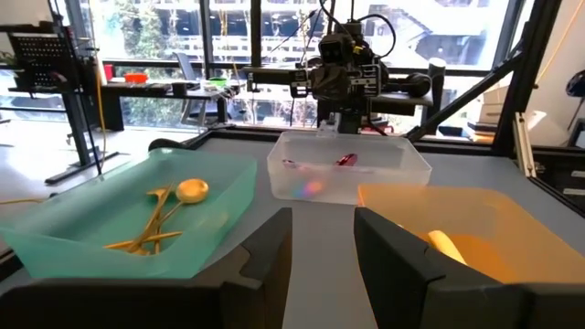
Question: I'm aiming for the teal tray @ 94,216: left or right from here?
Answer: left

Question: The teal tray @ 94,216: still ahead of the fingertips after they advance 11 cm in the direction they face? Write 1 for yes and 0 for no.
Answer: 1

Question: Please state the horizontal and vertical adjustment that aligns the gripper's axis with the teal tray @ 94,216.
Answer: left 27.7 cm; down 13.8 cm

